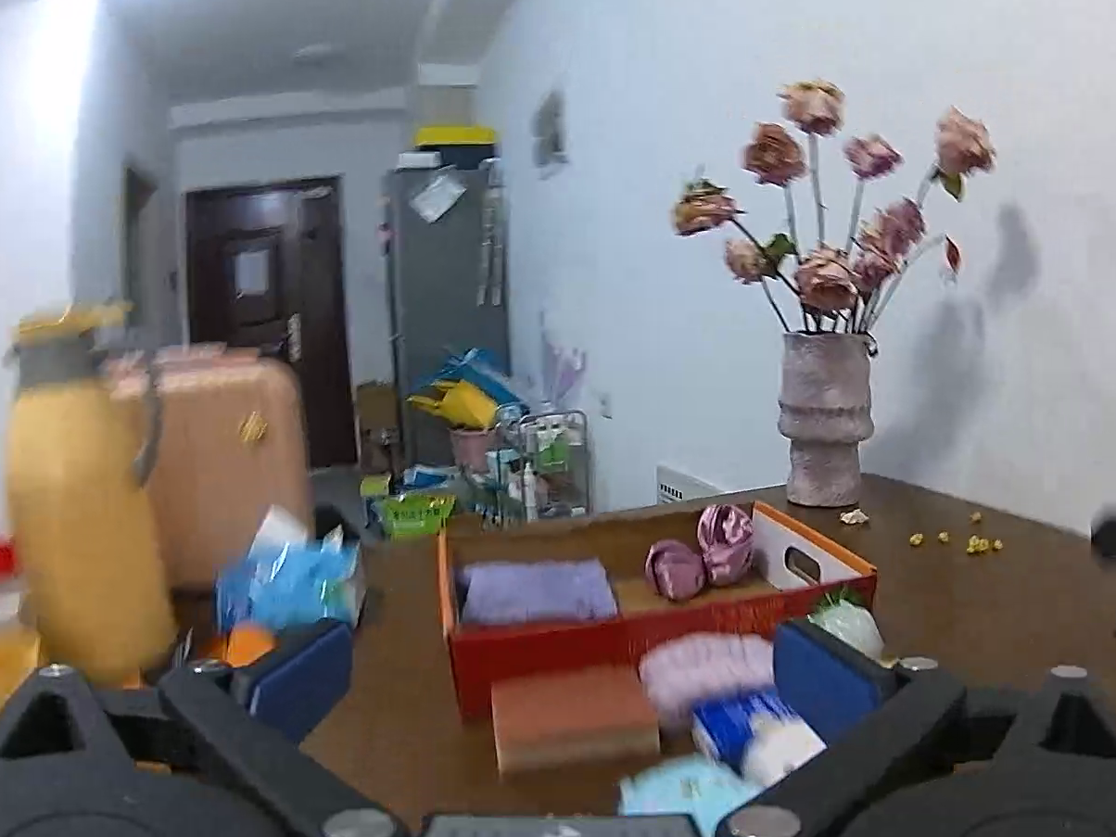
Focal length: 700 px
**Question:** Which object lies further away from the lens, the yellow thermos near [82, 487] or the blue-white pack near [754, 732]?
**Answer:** The yellow thermos is further away.

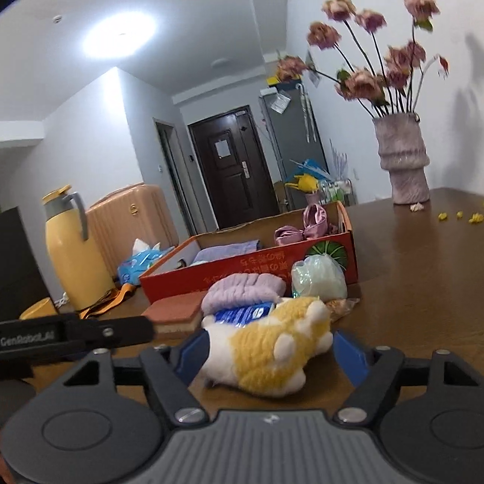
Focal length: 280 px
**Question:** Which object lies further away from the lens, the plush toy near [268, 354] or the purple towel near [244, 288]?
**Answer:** The purple towel is further away.

